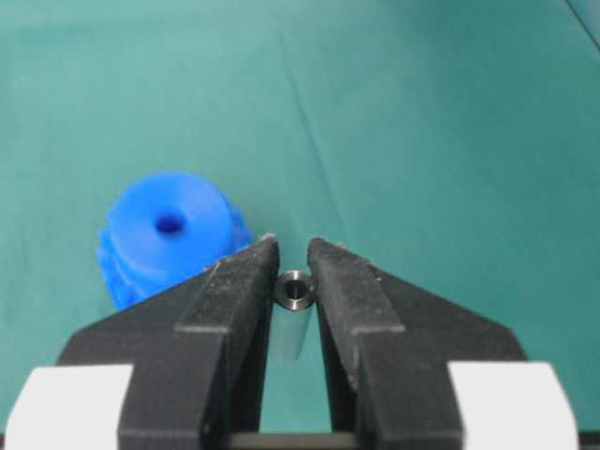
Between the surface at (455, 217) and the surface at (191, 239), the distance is 14cm.
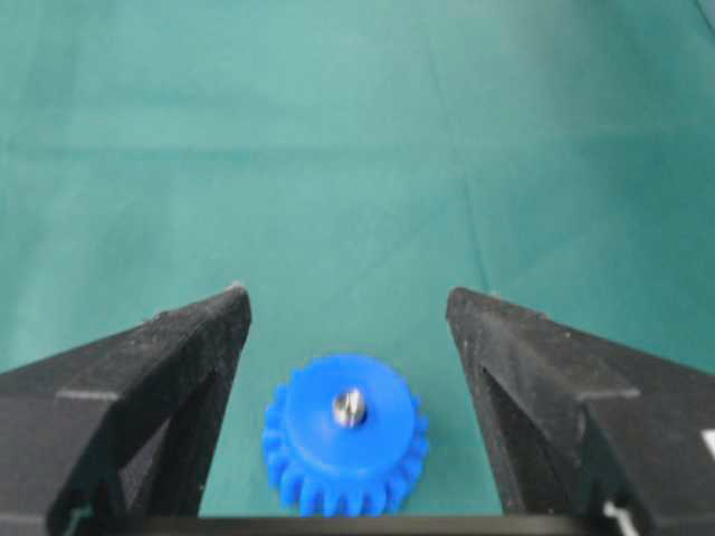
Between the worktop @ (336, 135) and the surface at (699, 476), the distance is 35cm.
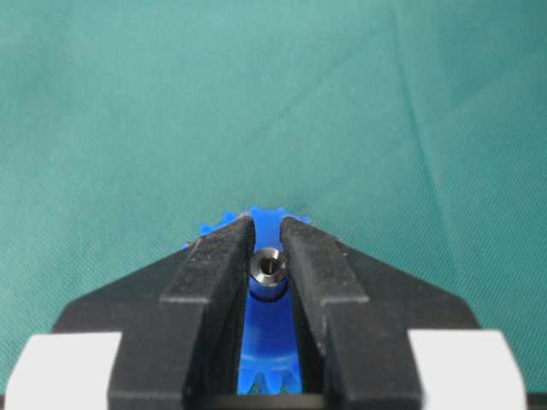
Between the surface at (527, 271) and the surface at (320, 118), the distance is 11cm.
